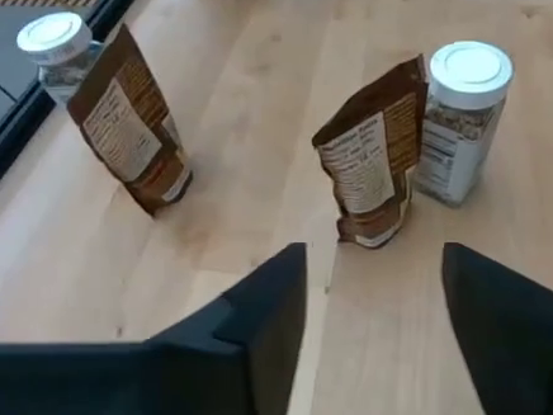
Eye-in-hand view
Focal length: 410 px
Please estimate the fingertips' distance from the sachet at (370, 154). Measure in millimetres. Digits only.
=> 122
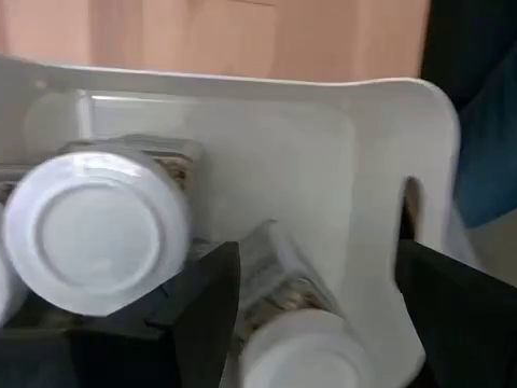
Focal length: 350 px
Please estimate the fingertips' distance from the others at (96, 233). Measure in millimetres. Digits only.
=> 62
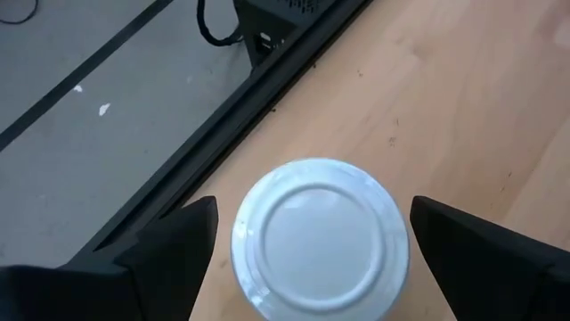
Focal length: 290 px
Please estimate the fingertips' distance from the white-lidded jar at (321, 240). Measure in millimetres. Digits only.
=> 39
